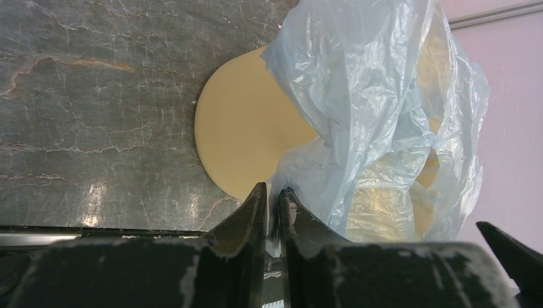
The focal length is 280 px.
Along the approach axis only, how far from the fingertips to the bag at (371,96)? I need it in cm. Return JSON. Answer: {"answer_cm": 3.1}
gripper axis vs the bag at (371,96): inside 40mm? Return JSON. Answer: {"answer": false}
